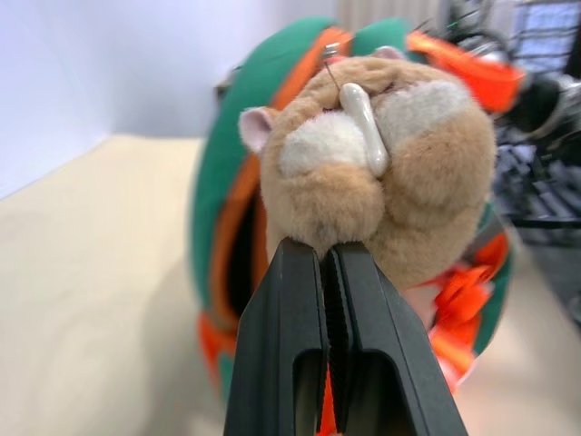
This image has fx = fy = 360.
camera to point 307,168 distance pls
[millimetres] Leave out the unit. 91
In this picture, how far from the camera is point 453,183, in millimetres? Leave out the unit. 88
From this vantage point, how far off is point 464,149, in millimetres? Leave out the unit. 87
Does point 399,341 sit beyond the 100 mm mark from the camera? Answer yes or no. No.
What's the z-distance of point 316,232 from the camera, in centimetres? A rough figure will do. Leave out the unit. 8
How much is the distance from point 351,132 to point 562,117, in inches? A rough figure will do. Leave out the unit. 15
